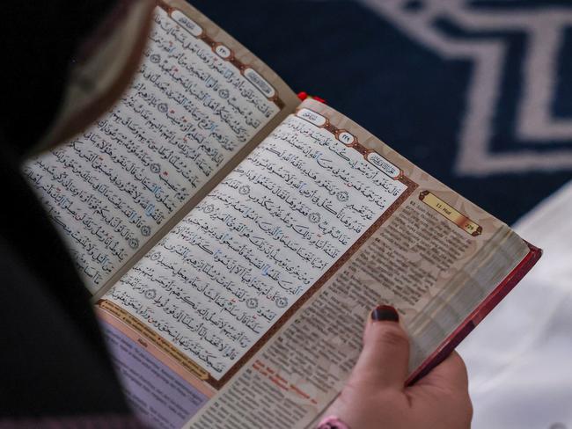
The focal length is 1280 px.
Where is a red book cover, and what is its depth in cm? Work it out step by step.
Pixel: (478, 313)
Endpoints: (409, 383), (541, 250)
Span in the image = √((541 - 409)² + (383 - 250)²) = 187 px
Real span ≈ 10.0 cm
Depth = focal length × real span / span in the image = 1280 × 10.0 / 187 = 68.4 cm
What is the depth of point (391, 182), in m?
0.71
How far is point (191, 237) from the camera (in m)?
0.72
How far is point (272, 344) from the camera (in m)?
0.69
